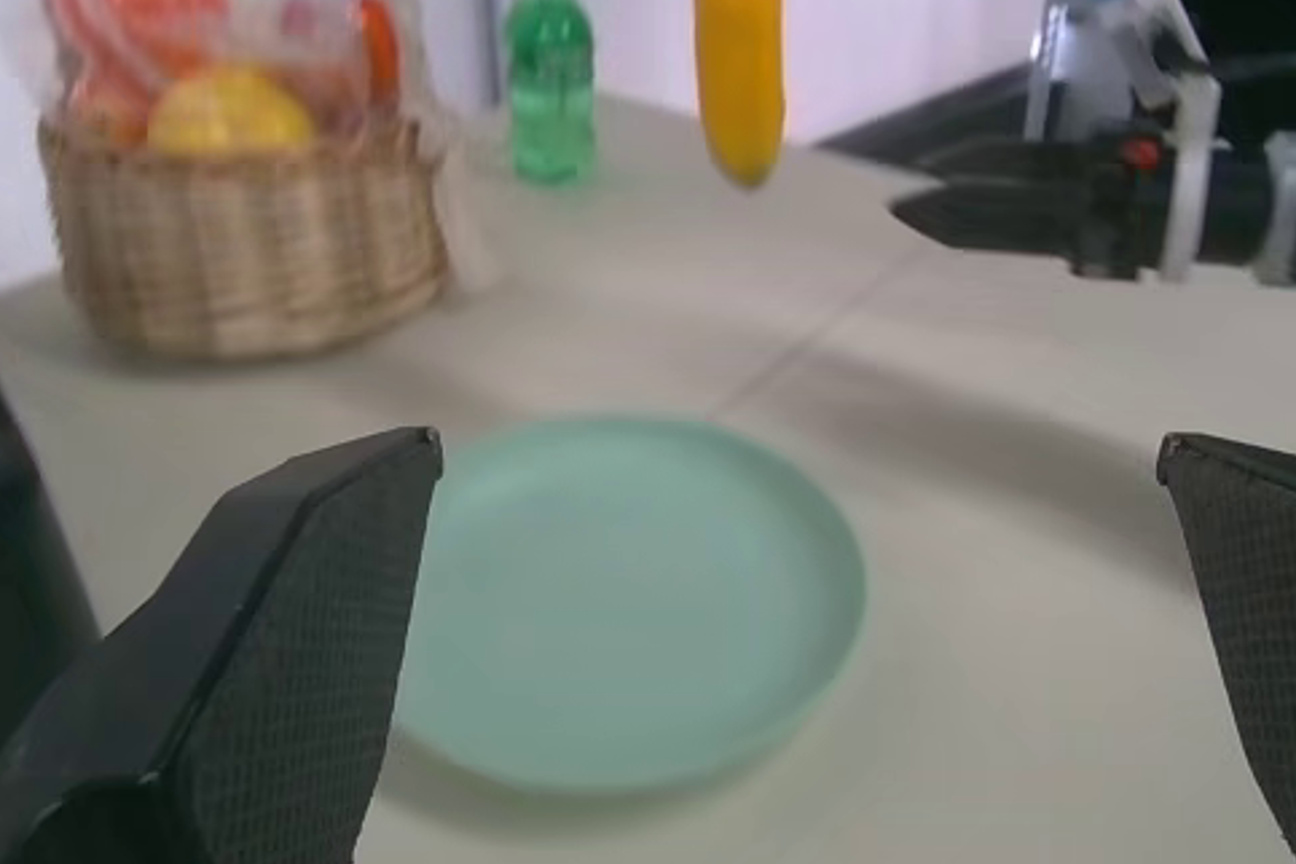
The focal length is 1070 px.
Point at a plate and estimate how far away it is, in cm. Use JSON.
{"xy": [642, 599], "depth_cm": 39.6}
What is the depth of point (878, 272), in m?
0.637
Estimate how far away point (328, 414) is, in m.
0.495
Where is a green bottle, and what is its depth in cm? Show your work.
Pixel: (548, 30)
Opposite edges: (512, 62), (592, 60)
Apparent size = √((592 − 512)² + (62 − 60)²) = 80 px
Real size ≈ 5.3 cm
Depth = focal length × real size ÷ apparent size = 1070 × 5.3 ÷ 80 = 70.9 cm
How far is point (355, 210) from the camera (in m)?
0.509
